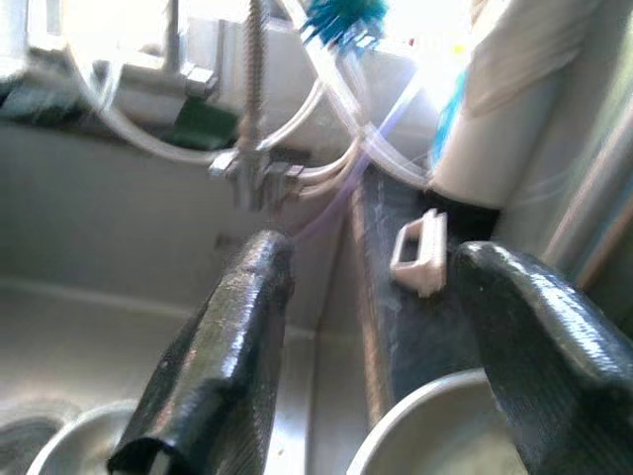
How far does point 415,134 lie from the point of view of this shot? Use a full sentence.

From where the picture was taken, point 415,134 is about 16.5 in away.

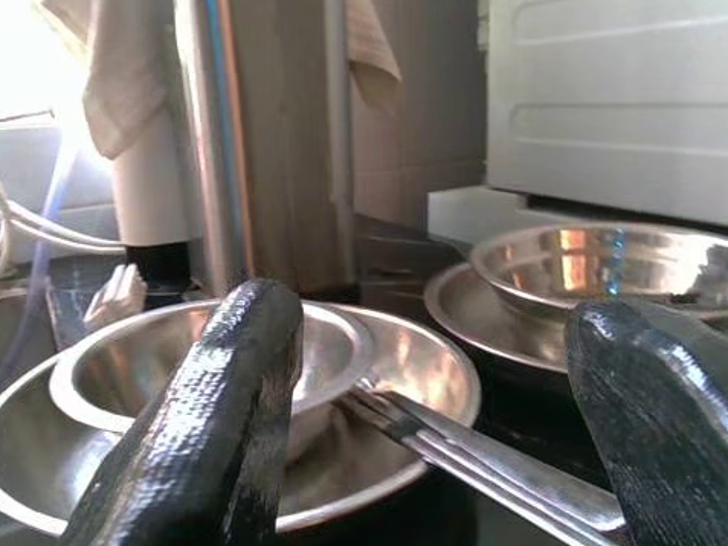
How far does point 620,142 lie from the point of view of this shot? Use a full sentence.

From where the picture was taken, point 620,142 is about 19.3 in away.

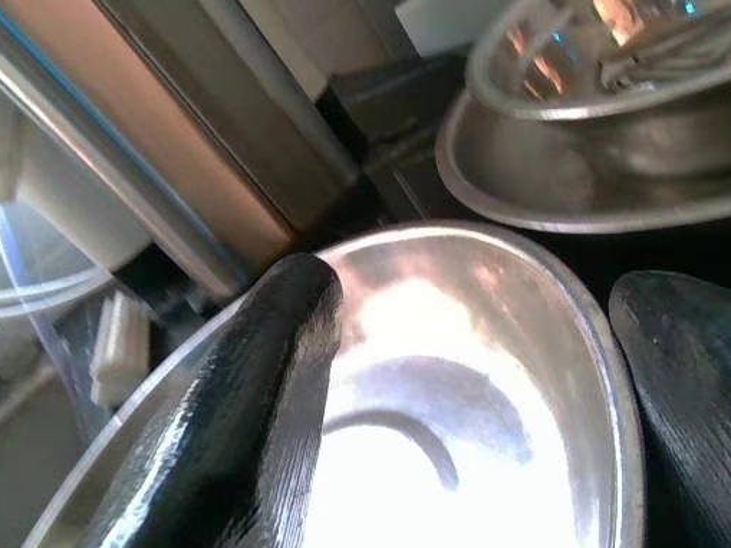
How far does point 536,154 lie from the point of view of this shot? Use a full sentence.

From where the picture was taken, point 536,154 is about 8.0 in away.

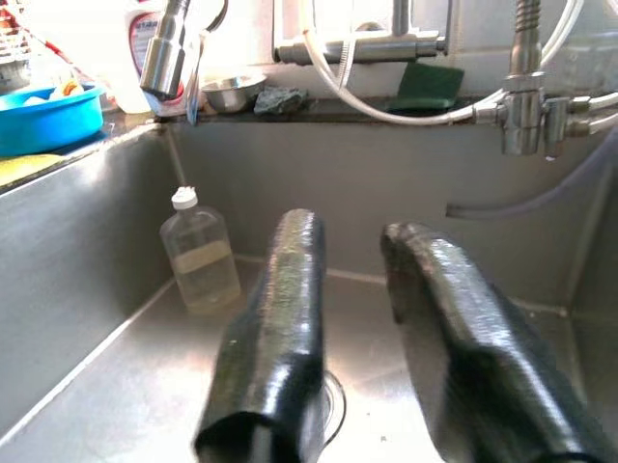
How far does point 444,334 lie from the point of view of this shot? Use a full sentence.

From where the picture was taken, point 444,334 is about 2.4 in away.

